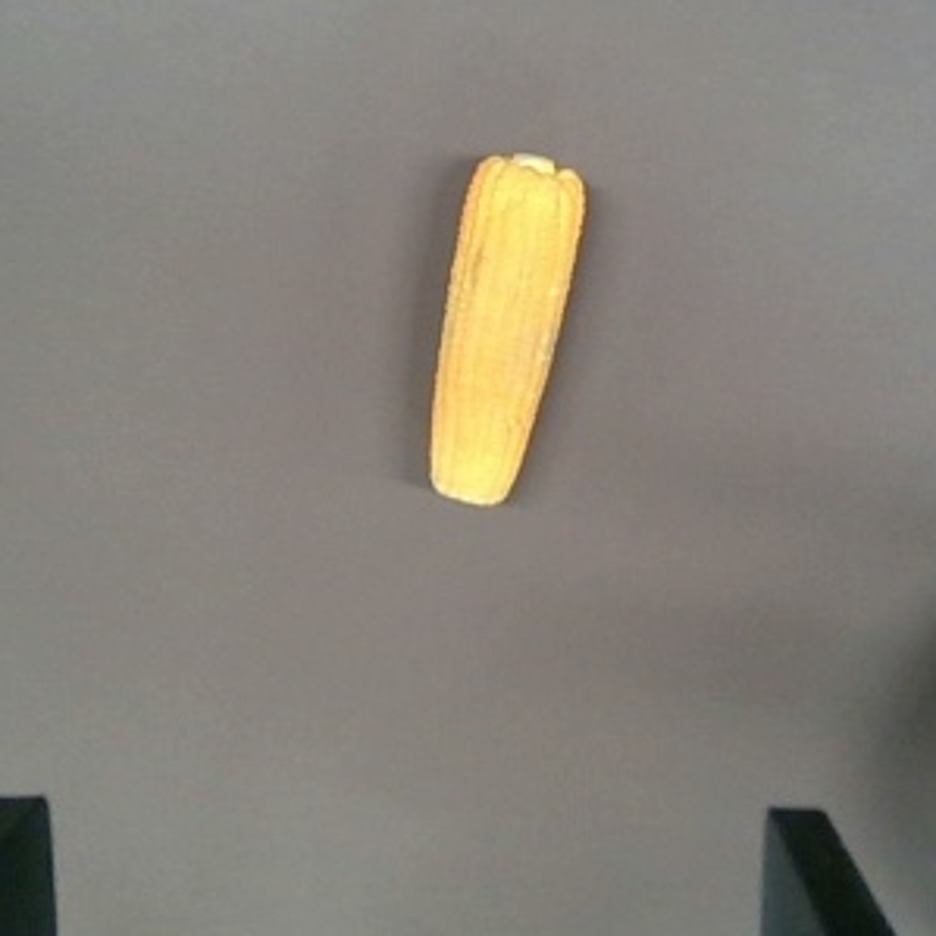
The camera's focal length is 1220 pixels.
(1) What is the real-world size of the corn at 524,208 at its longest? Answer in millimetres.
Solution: 157 mm
